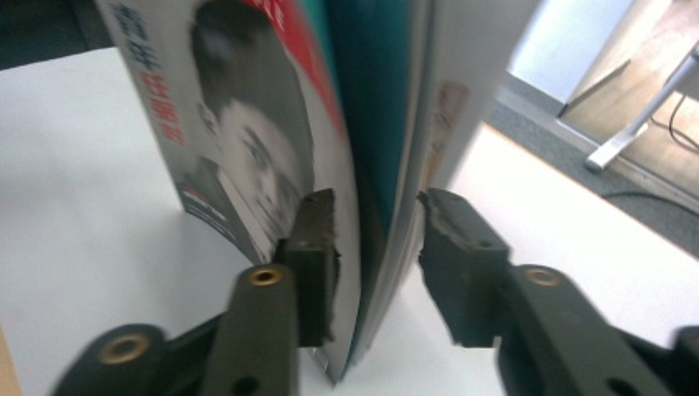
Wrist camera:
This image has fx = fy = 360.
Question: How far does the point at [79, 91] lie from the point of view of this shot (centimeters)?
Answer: 43.6

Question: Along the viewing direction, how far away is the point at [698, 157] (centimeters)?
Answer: 163.3

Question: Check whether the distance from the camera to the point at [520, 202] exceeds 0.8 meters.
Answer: No

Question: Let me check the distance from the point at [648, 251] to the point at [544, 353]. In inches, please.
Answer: 16.1

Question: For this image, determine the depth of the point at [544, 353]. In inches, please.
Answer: 2.1

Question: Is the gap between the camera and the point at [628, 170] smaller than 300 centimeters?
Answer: Yes

